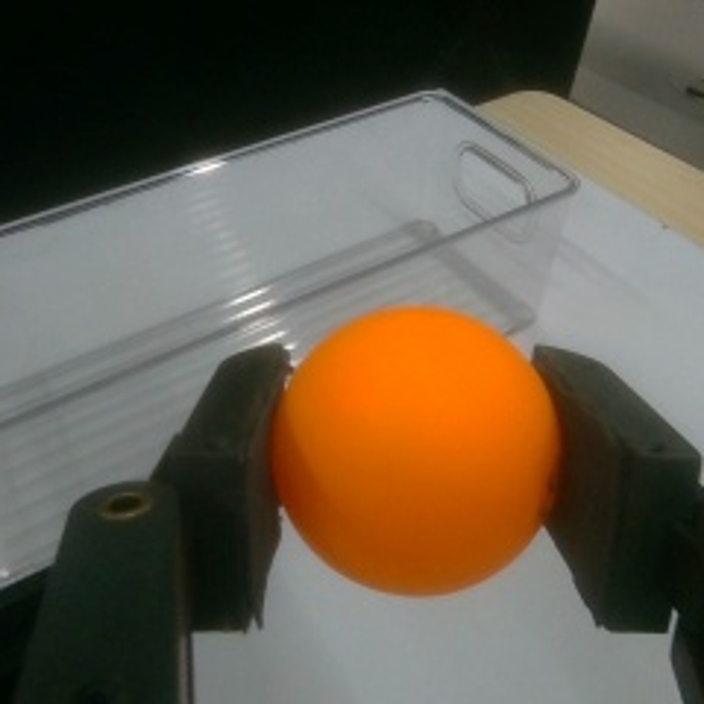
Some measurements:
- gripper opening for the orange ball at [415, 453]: 3.6cm
